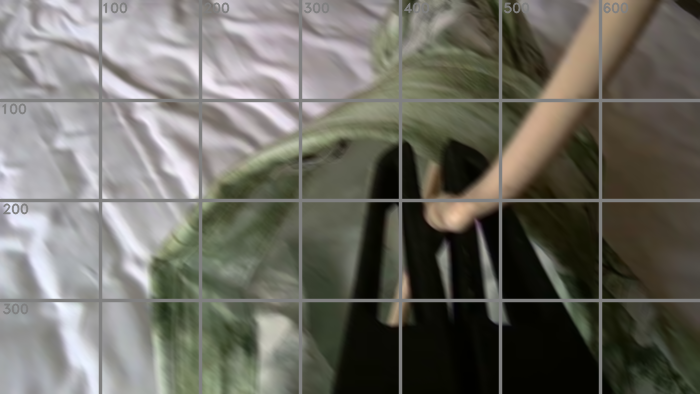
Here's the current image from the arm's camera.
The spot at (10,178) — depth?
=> Approx. 455 mm.
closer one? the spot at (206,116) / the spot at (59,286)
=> The spot at (59,286).
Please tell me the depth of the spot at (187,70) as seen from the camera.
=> Approx. 514 mm.
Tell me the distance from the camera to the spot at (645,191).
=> Approx. 441 mm.
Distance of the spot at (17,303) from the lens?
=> Approx. 405 mm.
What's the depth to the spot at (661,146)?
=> Approx. 462 mm.
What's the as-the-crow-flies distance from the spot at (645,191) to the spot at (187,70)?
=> Approx. 423 mm.
